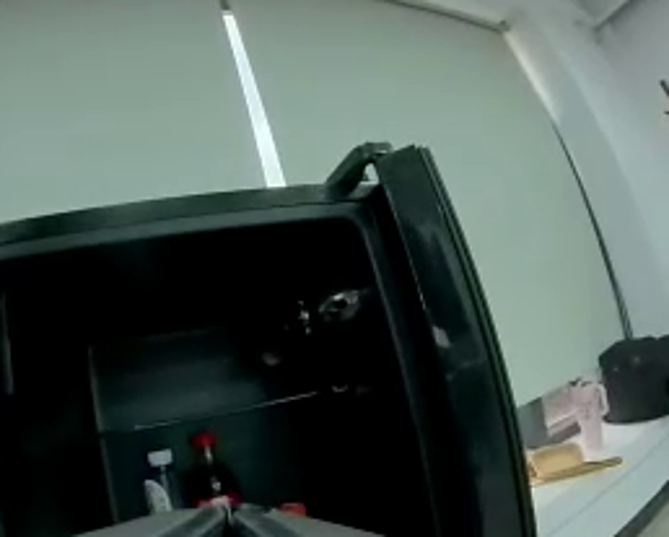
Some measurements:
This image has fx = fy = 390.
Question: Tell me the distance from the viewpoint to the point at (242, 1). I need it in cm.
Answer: 144.2 cm

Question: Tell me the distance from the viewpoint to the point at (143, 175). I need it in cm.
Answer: 103.5 cm

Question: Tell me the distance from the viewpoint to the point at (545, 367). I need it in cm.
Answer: 148.2 cm

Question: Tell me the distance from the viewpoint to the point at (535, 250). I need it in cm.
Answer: 166.3 cm

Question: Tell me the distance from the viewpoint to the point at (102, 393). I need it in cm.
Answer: 46.4 cm

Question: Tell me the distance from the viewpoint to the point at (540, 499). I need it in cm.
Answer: 103.5 cm

